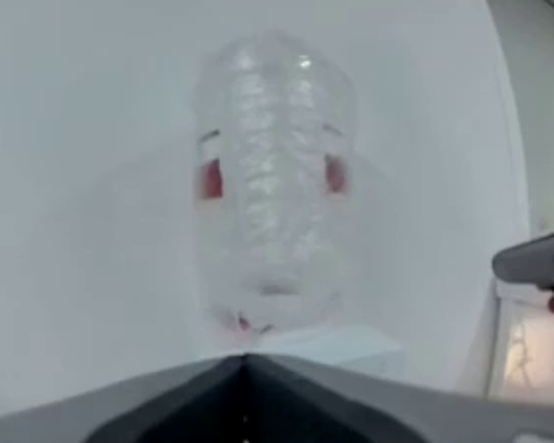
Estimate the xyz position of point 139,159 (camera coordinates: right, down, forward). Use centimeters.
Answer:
(-33.5, -15.4, 67.3)

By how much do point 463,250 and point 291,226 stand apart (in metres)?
0.80

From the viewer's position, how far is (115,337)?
25.50 inches

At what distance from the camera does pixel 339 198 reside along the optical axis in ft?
1.70

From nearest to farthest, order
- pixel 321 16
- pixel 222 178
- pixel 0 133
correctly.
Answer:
1. pixel 222 178
2. pixel 0 133
3. pixel 321 16

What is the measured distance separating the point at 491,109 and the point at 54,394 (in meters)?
1.75

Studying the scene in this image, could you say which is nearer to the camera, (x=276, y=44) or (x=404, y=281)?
(x=276, y=44)

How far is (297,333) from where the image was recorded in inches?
19.95

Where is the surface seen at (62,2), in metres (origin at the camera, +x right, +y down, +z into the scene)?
(-0.604, -0.645, 0.607)

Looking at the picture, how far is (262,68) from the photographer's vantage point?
17.30 inches

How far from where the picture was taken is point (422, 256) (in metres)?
0.91

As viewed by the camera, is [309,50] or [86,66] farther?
[86,66]

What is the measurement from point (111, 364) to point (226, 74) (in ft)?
2.35

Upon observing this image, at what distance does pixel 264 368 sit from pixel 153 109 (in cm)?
74.2

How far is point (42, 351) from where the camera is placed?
59.0 cm

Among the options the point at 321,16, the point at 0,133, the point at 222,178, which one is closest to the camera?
the point at 222,178

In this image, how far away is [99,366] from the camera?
24.91 inches

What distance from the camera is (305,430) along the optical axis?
0.253ft

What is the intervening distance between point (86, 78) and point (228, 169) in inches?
21.92

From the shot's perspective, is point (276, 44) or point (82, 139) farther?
point (82, 139)

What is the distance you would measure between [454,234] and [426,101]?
0.45 m

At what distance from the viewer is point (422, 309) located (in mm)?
911

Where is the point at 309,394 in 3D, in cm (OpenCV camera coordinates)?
(1.0, 5.0, 8.0)
